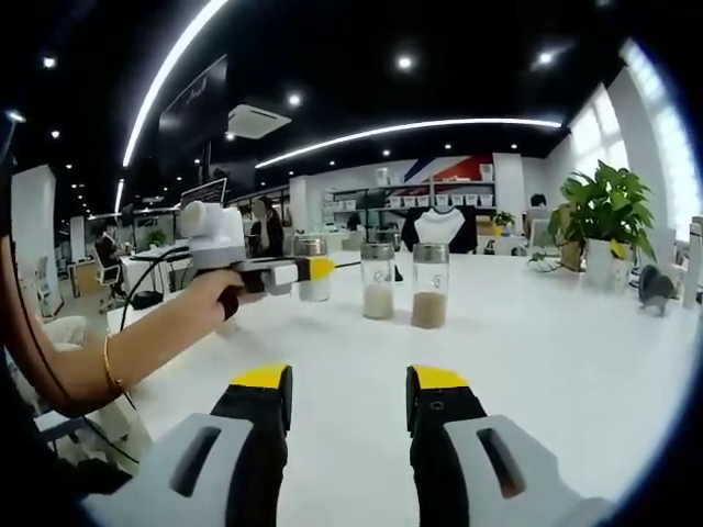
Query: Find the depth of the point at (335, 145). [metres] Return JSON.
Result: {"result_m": 4.97}
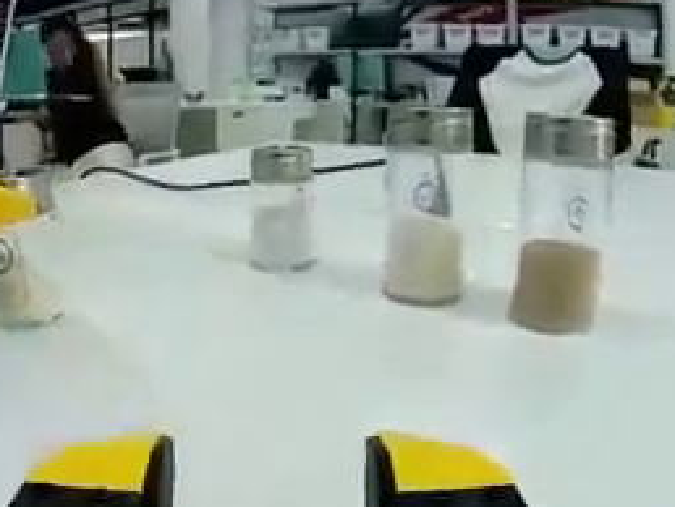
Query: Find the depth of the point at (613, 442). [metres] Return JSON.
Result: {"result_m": 0.20}
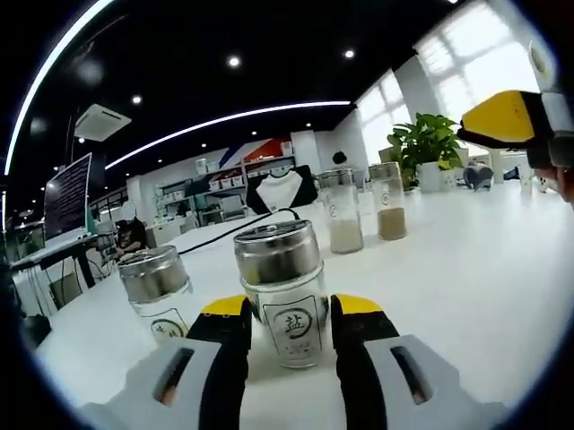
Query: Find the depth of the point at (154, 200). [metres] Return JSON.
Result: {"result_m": 4.41}
